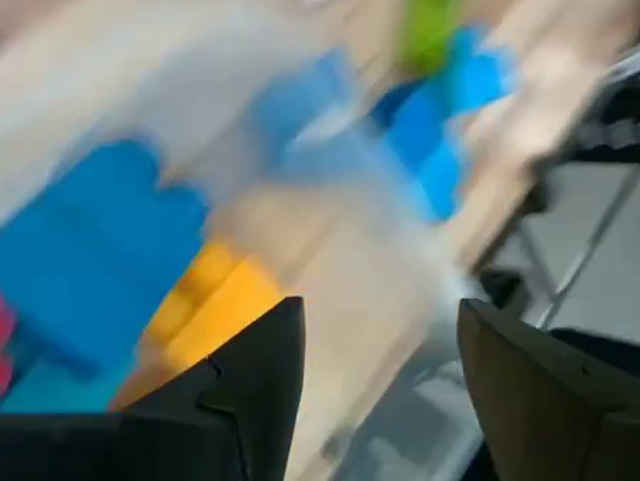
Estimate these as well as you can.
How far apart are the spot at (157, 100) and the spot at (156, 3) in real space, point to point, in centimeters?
Approx. 4.8 cm.
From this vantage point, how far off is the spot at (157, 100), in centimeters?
Approx. 24.3 cm.
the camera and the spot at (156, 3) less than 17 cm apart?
No.
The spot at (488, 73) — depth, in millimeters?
Approx. 329 mm.
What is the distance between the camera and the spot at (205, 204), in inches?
Approx. 9.4 in.
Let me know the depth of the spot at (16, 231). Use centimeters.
Approx. 16.7 cm.
